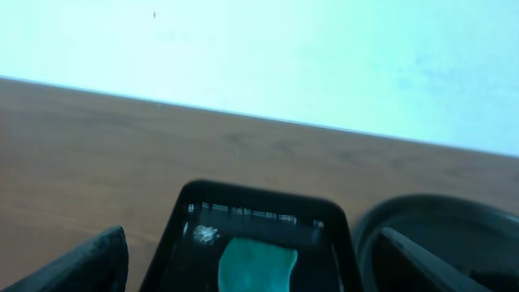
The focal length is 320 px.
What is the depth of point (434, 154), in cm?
60.1
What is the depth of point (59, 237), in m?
0.33
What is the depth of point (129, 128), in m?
0.53
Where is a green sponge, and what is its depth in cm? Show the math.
Position in the image: (256, 264)
Edges: (219, 273), (290, 273)
Apparent size = 290 - 219 = 71 px
True size: about 6.4 cm
Distance from the camera = focal length * true size / apparent size = 320 * 6.4 / 71 = 28.8 cm
